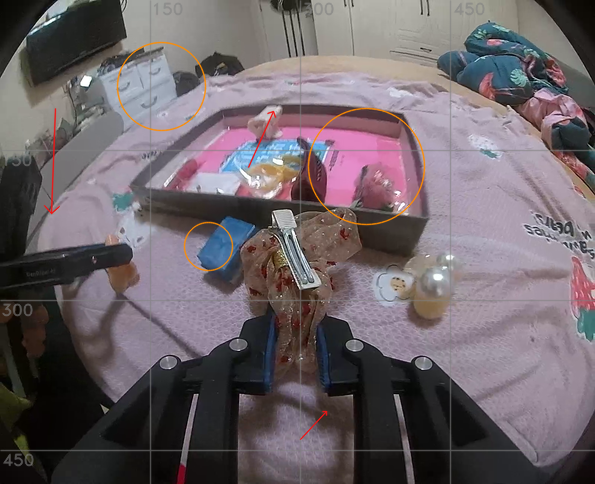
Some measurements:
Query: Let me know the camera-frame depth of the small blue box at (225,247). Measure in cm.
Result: 15.4 cm
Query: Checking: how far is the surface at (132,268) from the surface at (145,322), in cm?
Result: 5.1 cm
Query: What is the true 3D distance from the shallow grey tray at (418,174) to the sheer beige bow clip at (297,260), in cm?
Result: 15.0 cm
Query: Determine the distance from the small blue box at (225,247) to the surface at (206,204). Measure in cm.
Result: 5.5 cm
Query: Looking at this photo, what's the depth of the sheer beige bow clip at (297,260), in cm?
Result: 10.2 cm
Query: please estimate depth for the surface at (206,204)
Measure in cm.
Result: 18.5 cm
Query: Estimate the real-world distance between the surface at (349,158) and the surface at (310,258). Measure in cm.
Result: 18.5 cm
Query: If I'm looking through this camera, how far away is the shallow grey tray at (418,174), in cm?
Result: 17.8 cm
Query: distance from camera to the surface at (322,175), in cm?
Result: 20.6 cm
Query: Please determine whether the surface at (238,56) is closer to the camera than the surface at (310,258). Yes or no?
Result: No
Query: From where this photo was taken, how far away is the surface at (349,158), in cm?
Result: 25.0 cm
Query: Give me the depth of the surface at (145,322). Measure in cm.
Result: 14.5 cm
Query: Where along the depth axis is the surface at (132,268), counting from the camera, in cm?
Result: 16.3 cm
